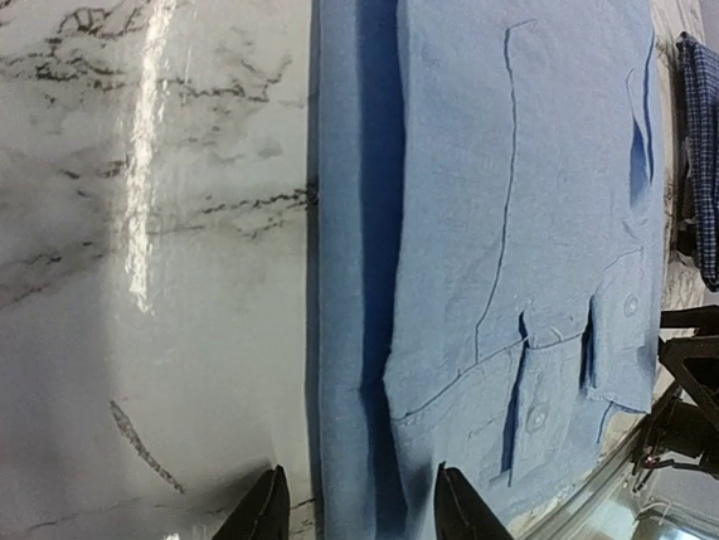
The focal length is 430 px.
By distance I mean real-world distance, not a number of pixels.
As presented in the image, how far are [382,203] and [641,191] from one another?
0.595ft

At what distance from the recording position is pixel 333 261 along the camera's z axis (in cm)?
9.6

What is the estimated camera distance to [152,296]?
7.4cm

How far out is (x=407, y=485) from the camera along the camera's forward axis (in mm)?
109

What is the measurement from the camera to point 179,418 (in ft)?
0.263

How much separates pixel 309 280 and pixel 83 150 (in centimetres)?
5.5

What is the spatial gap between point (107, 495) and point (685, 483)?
2.627 feet

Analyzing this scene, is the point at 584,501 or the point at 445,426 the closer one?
the point at 445,426

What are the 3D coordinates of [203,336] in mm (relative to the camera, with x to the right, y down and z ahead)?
(-32, 14, 82)

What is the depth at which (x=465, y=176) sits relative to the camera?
0.368 ft

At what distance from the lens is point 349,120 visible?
0.092 metres

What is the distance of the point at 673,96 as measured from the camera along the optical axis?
276mm

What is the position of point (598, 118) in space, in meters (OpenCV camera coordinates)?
(0.106, -0.067, 0.160)

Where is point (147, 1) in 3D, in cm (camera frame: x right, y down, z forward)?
(-4.1, -5.1, 6.3)

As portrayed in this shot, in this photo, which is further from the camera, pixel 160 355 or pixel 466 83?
pixel 466 83

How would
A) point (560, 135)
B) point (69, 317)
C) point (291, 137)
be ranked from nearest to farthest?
1. point (69, 317)
2. point (291, 137)
3. point (560, 135)

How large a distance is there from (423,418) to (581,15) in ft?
0.588

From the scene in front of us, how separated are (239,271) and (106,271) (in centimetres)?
2.7

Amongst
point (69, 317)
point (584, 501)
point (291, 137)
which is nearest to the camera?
point (69, 317)

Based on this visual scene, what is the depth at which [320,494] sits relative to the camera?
4.17 inches

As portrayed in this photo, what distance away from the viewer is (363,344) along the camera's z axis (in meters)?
0.100

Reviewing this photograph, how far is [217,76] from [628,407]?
27.6 centimetres

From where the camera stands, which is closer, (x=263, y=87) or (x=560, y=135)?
(x=263, y=87)
